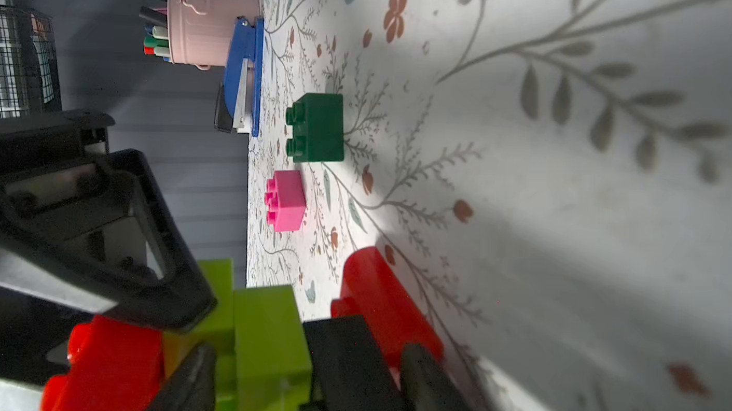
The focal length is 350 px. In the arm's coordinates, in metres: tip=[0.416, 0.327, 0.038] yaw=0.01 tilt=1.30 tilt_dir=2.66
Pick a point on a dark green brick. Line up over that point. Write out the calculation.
Dark green brick: at (317, 126)
Where the gripper would land: (316, 362)
Error right in the image ~ -0.068 m
Error up in the image ~ 0.068 m
Image right, in the arm's axes = (cos(yaw), sin(yaw)) = (cos(0.01), sin(0.01)) = (1.000, 0.010)
Image up, in the arm's axes = (-sin(yaw), cos(yaw)) = (-0.010, 1.000)
Move = error right * image right + error up * image up = -0.068 * (1.000, 0.010) + 0.068 * (-0.010, 1.000) = (-0.069, 0.067) m
New position = tip + move = (0.416, 0.327) + (-0.069, 0.067) = (0.347, 0.394) m
Distance to move = sqrt((-0.069)**2 + 0.067**2) = 0.096 m
Lined up already (within 0.02 m)? 0.096 >= 0.02, so no
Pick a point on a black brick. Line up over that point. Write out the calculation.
Black brick: at (349, 371)
Where the gripper would land: (316, 362)
Error right in the image ~ 0.011 m
Error up in the image ~ 0.003 m
Image right, in the arm's axes = (cos(yaw), sin(yaw)) = (cos(0.01), sin(0.01)) = (1.000, 0.010)
Image up, in the arm's axes = (-sin(yaw), cos(yaw)) = (-0.010, 1.000)
Move = error right * image right + error up * image up = 0.011 * (1.000, 0.010) + 0.003 * (-0.010, 1.000) = (0.011, 0.003) m
New position = tip + move = (0.416, 0.327) + (0.011, 0.003) = (0.427, 0.330) m
Distance to move = sqrt(0.011**2 + 0.003**2) = 0.011 m
Lined up already (within 0.02 m)? 0.011 < 0.02, so yes
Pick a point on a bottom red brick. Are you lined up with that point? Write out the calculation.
Bottom red brick: at (387, 306)
Where the gripper would land: (316, 362)
Error right in the image ~ -0.006 m, after correcting for the viewing angle (in raw pixels, the point is right of the landing spot)
Error up in the image ~ 0.009 m
Image right, in the arm's axes = (cos(yaw), sin(yaw)) = (cos(0.01), sin(0.01)) = (1.000, 0.010)
Image up, in the arm's axes = (-sin(yaw), cos(yaw)) = (-0.010, 1.000)
Move = error right * image right + error up * image up = -0.006 * (1.000, 0.010) + 0.009 * (-0.010, 1.000) = (-0.006, 0.009) m
New position = tip + move = (0.416, 0.327) + (-0.006, 0.009) = (0.410, 0.336) m
Distance to move = sqrt((-0.006)**2 + 0.009**2) = 0.011 m
Lined up (within 0.02 m)? 0.011 < 0.02, so yes
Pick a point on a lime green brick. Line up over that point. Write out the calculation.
Lime green brick: at (268, 365)
Where the gripper would land: (316, 362)
Error right in the image ~ 0.006 m, after correcting for the viewing angle (in raw pixels, the point is left of the landing spot)
Error up in the image ~ 0.004 m
Image right, in the arm's axes = (cos(yaw), sin(yaw)) = (cos(0.01), sin(0.01)) = (1.000, 0.010)
Image up, in the arm's axes = (-sin(yaw), cos(yaw)) = (-0.010, 1.000)
Move = error right * image right + error up * image up = 0.006 * (1.000, 0.010) + 0.004 * (-0.010, 1.000) = (0.006, 0.004) m
New position = tip + move = (0.416, 0.327) + (0.006, 0.004) = (0.422, 0.331) m
Distance to move = sqrt(0.006**2 + 0.004**2) = 0.007 m
Lined up already (within 0.02 m)? 0.007 < 0.02, so yes
